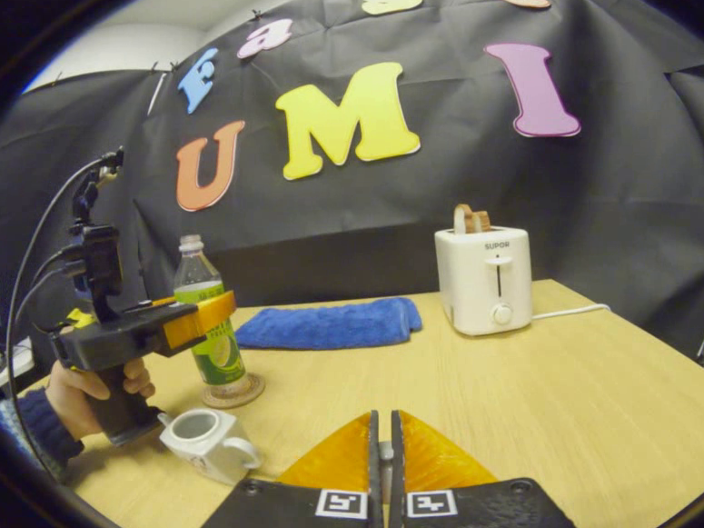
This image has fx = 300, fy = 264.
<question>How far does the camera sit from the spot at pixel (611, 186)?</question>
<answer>39.5 centimeters.</answer>
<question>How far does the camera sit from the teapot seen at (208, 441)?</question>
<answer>15.0 centimeters.</answer>
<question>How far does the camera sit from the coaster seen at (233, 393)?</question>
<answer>30.7 centimeters.</answer>
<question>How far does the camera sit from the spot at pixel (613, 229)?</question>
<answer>41.1 centimeters.</answer>
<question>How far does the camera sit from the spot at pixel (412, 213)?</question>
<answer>59.9 centimeters.</answer>
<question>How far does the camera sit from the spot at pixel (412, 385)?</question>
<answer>29.5 centimeters.</answer>
